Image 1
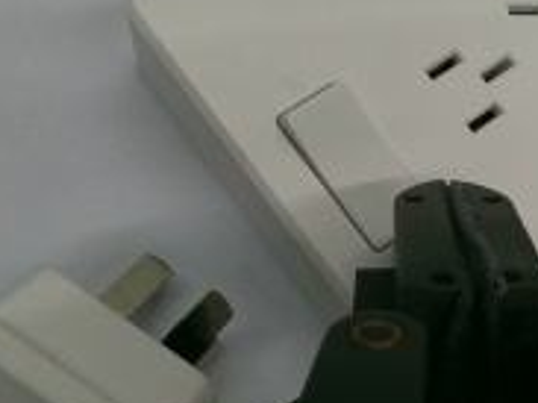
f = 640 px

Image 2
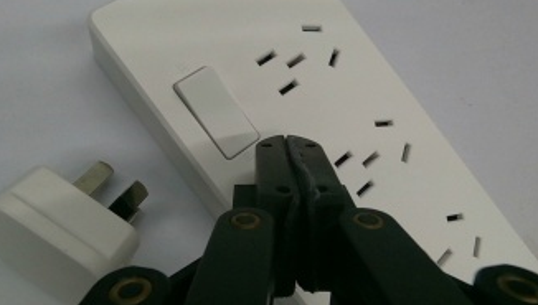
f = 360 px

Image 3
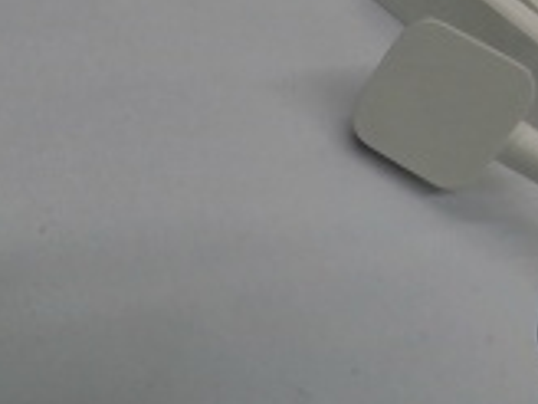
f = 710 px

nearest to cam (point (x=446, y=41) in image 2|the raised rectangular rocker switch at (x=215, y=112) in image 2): the raised rectangular rocker switch at (x=215, y=112) in image 2
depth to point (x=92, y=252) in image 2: 3 inches
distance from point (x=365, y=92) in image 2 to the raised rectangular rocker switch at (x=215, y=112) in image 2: 2 inches
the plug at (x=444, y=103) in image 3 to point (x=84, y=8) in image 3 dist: 4 inches
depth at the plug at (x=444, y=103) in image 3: 7 inches
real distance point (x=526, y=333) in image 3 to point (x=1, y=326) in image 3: 5 inches
